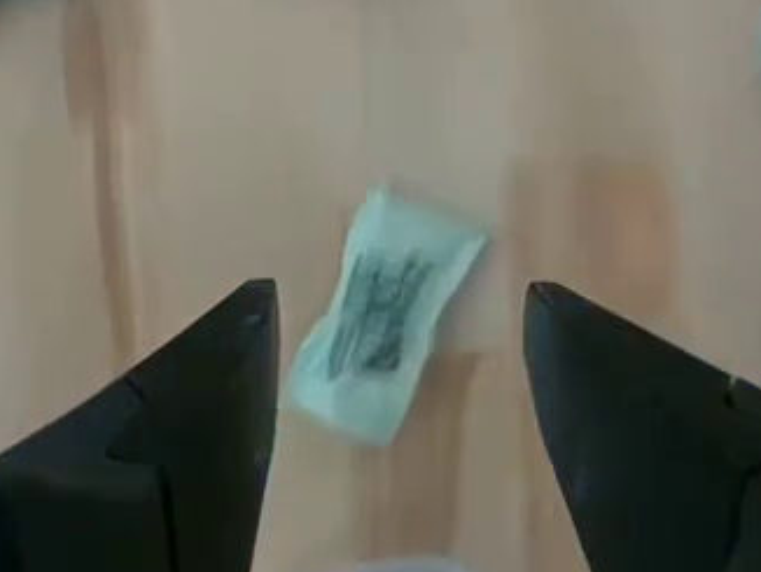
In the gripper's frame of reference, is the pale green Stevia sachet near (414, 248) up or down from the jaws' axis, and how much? 2.6 cm down.
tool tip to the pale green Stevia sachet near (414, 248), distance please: Roughly 8.3 cm.
